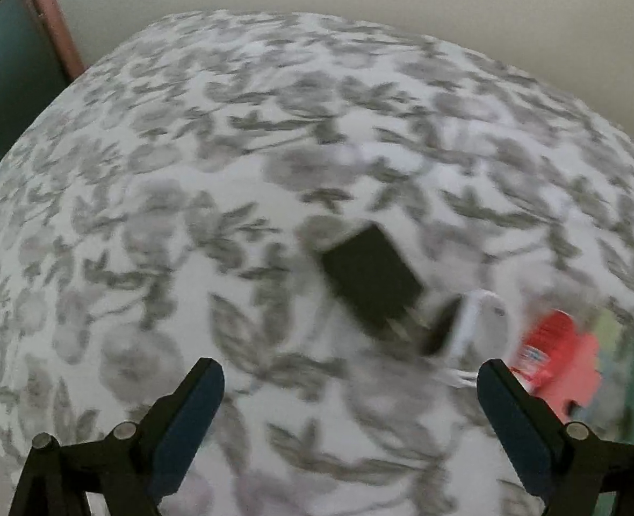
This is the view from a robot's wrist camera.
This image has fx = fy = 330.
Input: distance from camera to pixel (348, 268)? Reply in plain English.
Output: The estimated depth of pixel (348, 268) from the camera is 0.175 m.
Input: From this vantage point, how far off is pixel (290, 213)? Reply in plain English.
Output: The z-distance from the camera to pixel (290, 213) is 0.228 m.
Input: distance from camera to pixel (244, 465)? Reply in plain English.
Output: From the lens, pixel (244, 465) is about 0.157 m away.
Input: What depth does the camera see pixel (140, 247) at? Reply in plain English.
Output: The distance from the camera to pixel (140, 247) is 0.230 m.
